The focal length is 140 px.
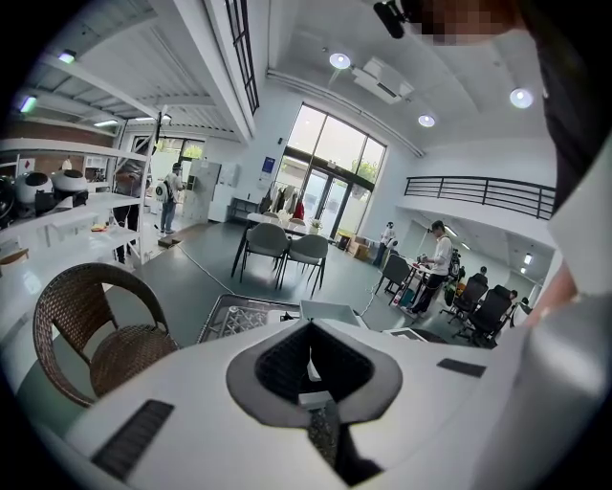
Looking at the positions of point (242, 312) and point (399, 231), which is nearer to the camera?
point (242, 312)

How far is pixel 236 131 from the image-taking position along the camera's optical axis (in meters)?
2.671

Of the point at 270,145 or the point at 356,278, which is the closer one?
the point at 356,278

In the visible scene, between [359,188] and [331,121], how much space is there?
251.6 cm

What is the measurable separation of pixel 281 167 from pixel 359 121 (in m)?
3.133

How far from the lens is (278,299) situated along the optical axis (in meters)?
1.590

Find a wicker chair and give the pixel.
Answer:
(104, 335)

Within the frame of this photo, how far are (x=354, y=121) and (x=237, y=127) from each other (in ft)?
12.243

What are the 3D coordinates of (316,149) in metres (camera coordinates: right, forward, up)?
(0.219, 4.130, 3.084)

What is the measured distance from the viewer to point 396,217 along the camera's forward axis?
16.465 feet

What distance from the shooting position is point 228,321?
0.405 m

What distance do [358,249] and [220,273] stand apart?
3944 millimetres

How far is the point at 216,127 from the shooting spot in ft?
10.175

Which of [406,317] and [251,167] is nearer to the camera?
[406,317]

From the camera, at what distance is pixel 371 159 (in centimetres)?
451.4

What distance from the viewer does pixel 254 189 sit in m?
3.951

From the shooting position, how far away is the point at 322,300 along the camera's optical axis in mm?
1844

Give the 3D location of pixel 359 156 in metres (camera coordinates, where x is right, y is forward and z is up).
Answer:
(1.732, 4.416, 3.116)
